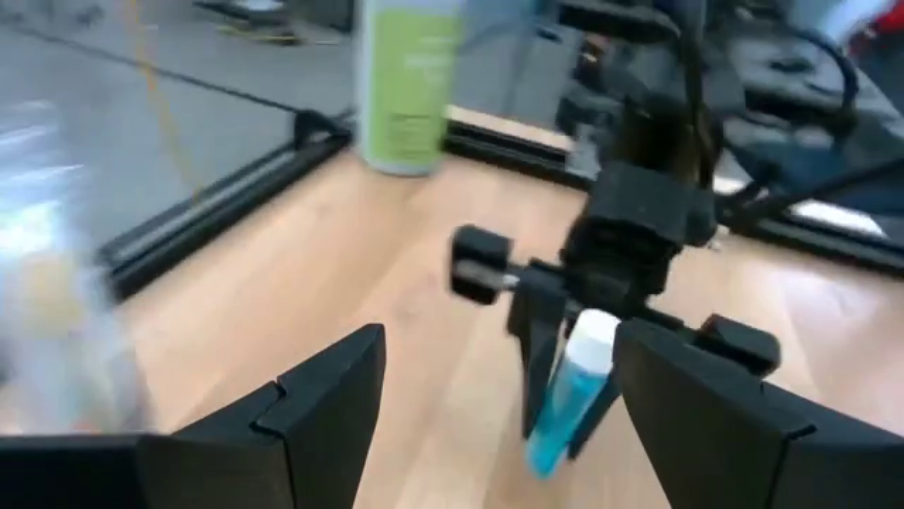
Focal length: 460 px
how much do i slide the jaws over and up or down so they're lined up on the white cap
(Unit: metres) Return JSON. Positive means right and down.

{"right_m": 0.049, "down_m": 0.046}

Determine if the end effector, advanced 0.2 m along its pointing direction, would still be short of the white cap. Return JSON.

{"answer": false}

